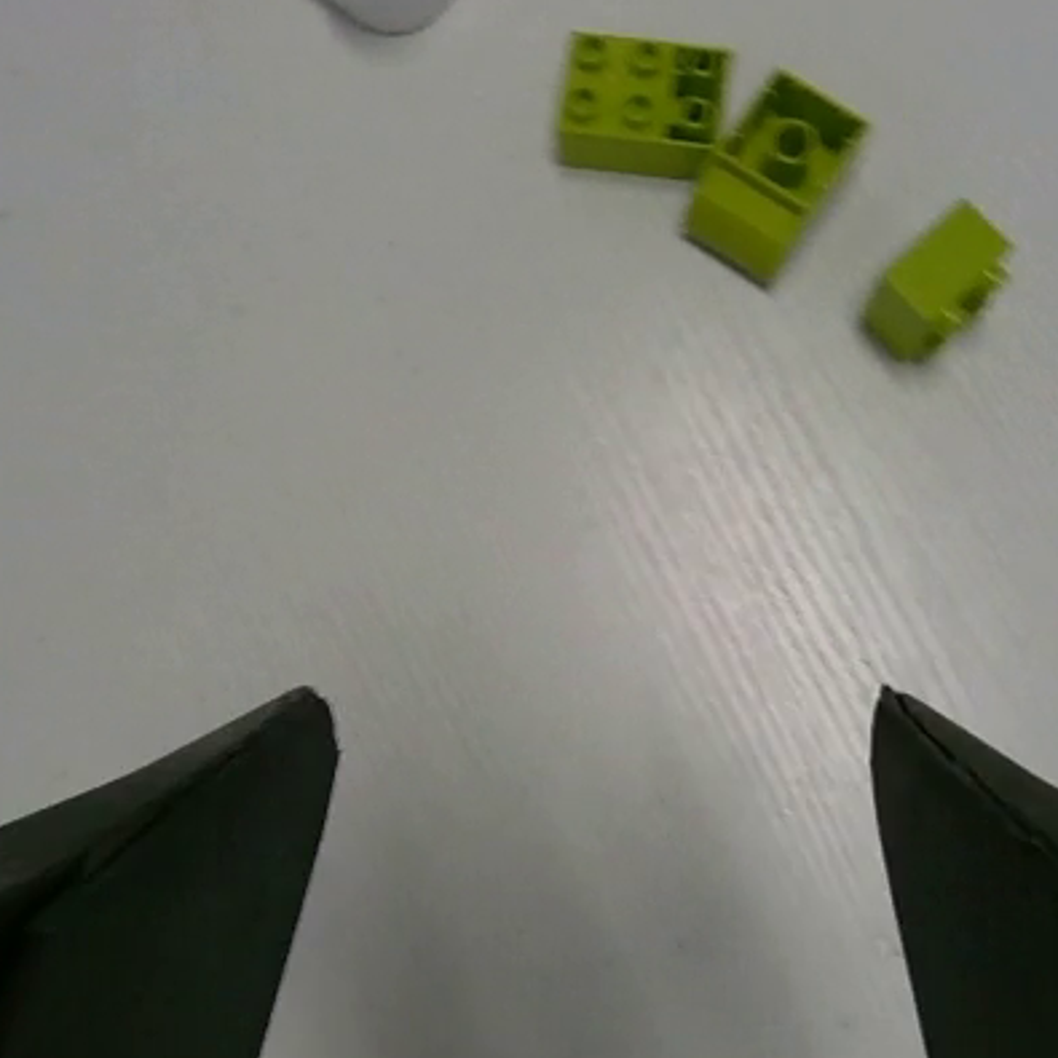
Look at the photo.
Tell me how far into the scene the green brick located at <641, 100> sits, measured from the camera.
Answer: 0.30 m
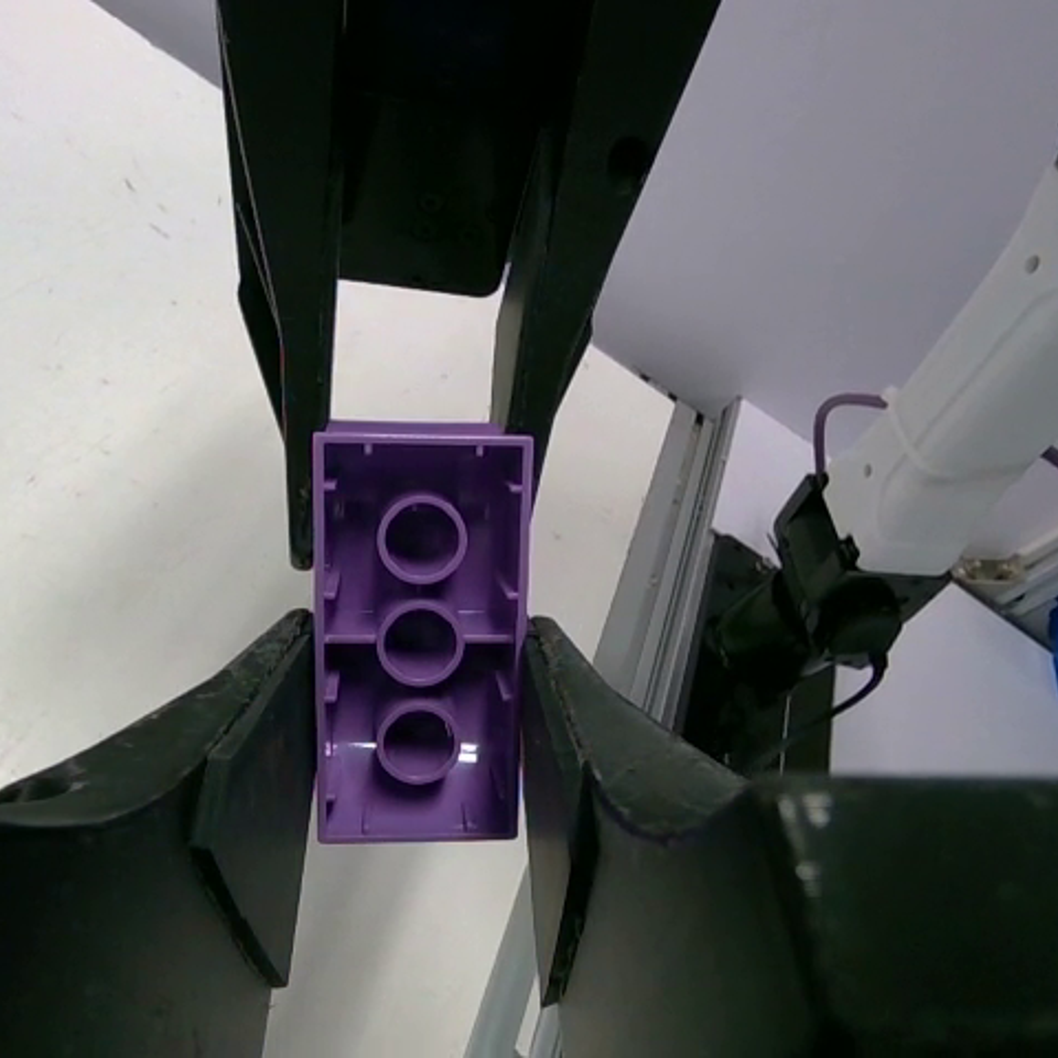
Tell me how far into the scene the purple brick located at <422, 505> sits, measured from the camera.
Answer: 0.13 m
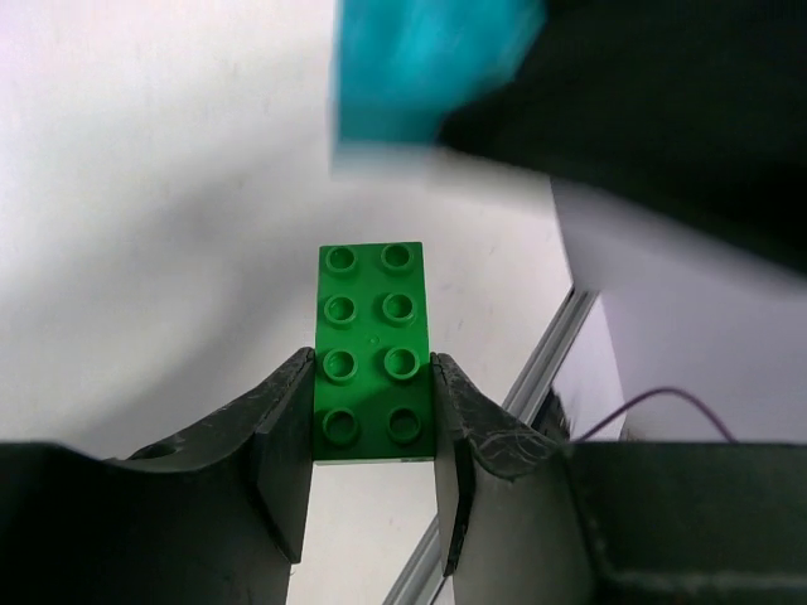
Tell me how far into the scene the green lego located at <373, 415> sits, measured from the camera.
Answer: 0.13 m
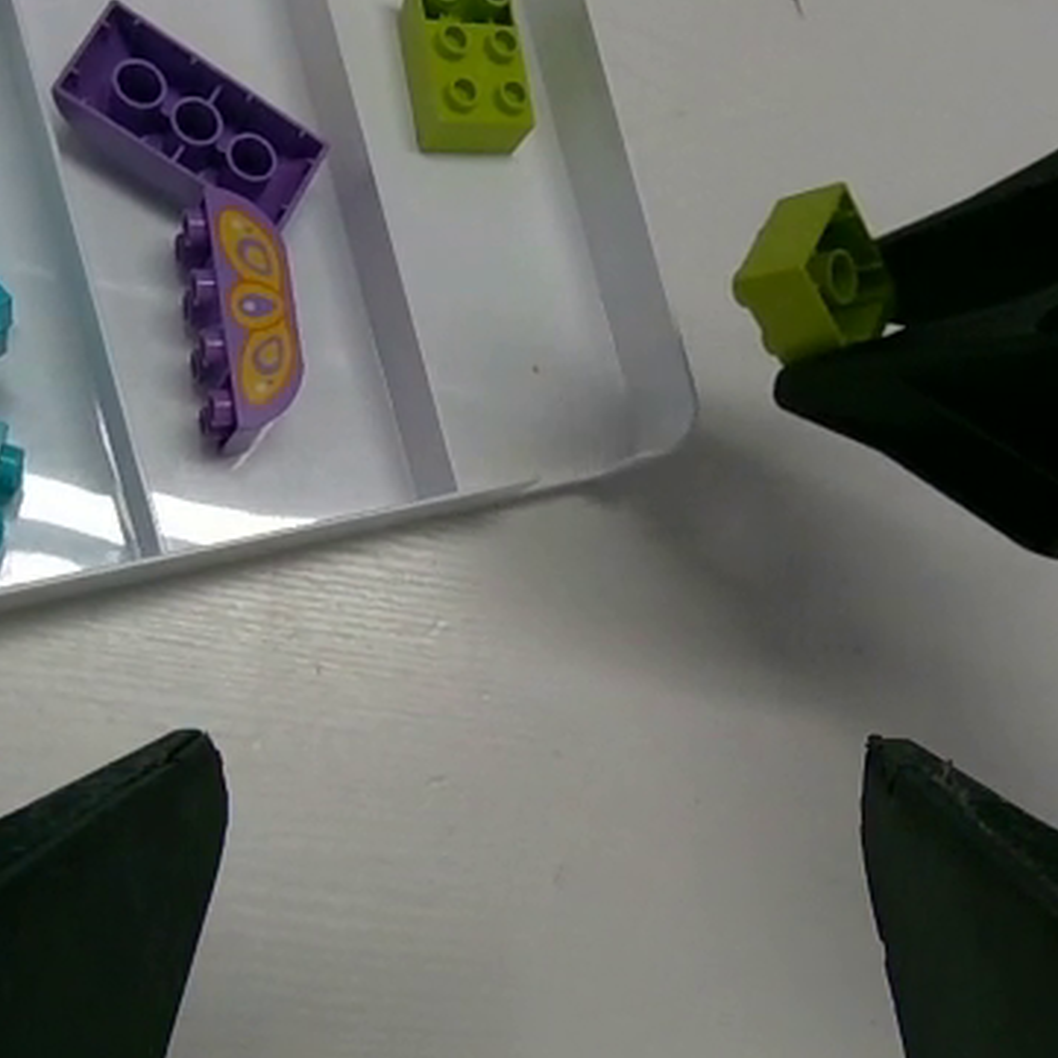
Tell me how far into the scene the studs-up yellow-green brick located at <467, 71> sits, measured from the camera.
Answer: 0.34 m
